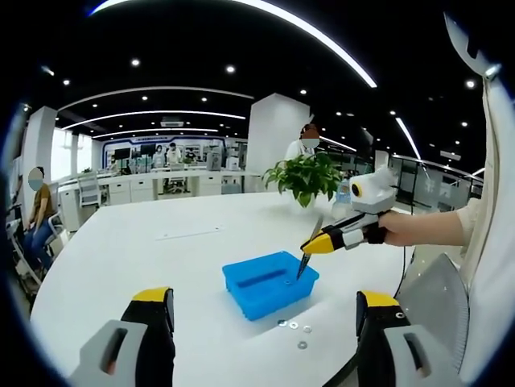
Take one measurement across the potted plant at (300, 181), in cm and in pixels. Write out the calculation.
Actual span ≈ 32.7 cm
Edge pixels: (278, 188), (339, 171)
Span in pixels = √((339 - 278)² + (188 - 171)²) = 63 px
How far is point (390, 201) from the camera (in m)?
0.220
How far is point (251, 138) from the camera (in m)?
3.623
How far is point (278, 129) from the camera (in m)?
3.038
